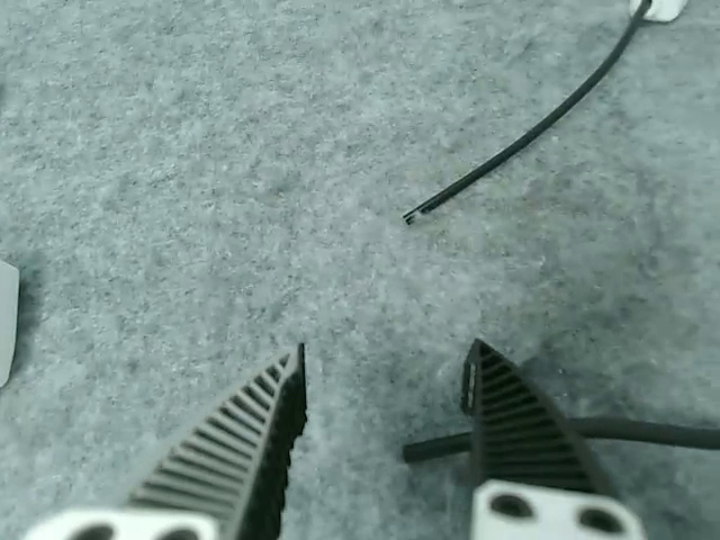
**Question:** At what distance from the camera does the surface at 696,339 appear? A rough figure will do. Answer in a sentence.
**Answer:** From the lens, the surface at 696,339 is about 16 centimetres away.

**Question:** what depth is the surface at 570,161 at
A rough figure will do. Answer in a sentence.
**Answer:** The camera sees the surface at 570,161 at a depth of 19 centimetres.

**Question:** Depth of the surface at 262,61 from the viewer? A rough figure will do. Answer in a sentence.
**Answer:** The surface at 262,61 has a depth from the camera of 24 centimetres.

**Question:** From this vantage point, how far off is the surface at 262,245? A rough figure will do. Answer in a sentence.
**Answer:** The depth of the surface at 262,245 is 20 centimetres.

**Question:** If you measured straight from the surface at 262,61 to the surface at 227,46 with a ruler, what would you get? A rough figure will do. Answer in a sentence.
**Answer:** As the crow flies, the surface at 262,61 to the surface at 227,46 is 2 centimetres.

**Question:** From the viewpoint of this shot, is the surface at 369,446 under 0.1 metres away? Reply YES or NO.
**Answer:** NO

